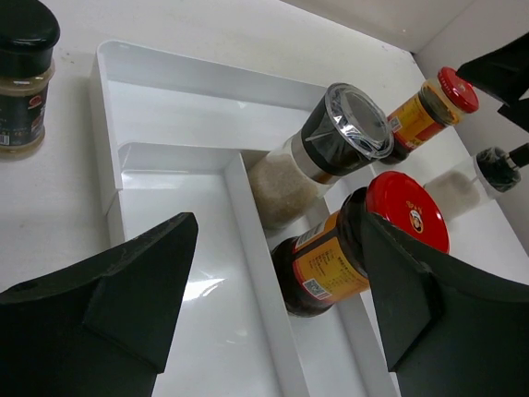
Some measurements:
Query: How far are you from the small jar near (30, 28)? Measure from the fingertips. Answer in inches. Just the number.
Result: 6.2
Query: How far are you from the wider jar near (345, 134)? Measure from the fingertips. Answer in inches. Just the number.
Result: 4.0
Query: How far are you from the white tray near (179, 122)? Measure from the fingertips. Answer in inches. Just the number.
Result: 8.6
